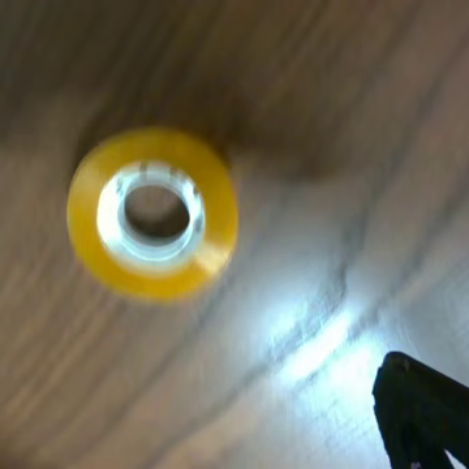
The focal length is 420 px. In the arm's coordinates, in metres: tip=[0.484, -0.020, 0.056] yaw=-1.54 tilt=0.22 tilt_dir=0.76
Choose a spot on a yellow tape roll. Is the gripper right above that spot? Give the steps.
Yellow tape roll: at (154, 269)
Spot straight below the gripper: (205, 279)
Error right in the image: about -0.016 m
Error up in the image: about 0.009 m
Image right, in the arm's axes = (cos(yaw), sin(yaw)) = (cos(-1.54), sin(-1.54)) = (0.031, -1.000)
Image up, in the arm's axes = (-sin(yaw), cos(yaw)) = (1.000, 0.031)
Move = error right * image right + error up * image up = -0.016 * (0.031, -1.000) + 0.009 * (1.000, 0.031) = (0.009, 0.016) m
Goal = tip + move = (0.484, -0.020) + (0.009, 0.016) = (0.493, -0.004) m
Length of the move = sqrt(0.009^2 + 0.016^2) = 0.018 m
Lined up (within 0.02 m)? 0.018 < 0.02, so yes
